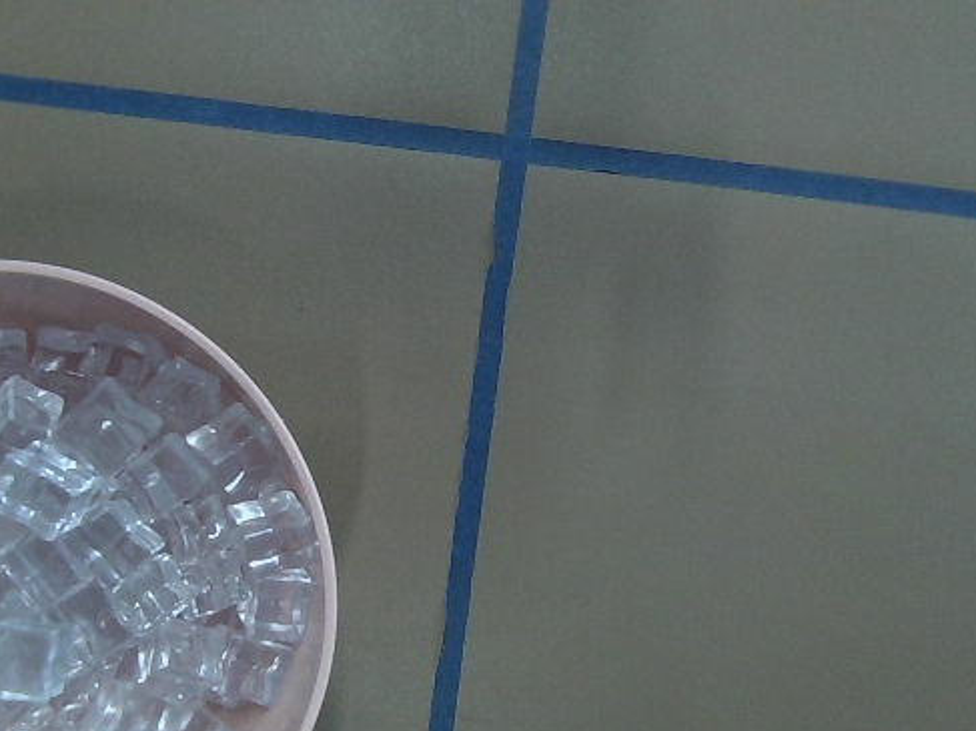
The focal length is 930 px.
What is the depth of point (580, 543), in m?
0.373
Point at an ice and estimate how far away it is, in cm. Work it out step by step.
Pixel: (45, 489)
Endpoints: (4, 466), (87, 514)
Size in pixels = √((87 - 4)² + (514 - 466)²) = 96 px
Physical size ≈ 3.3 cm
Depth = focal length · physical size / size in pixels = 930 · 3.3 / 96 = 32.0 cm
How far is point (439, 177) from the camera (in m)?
0.362
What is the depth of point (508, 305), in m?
0.365
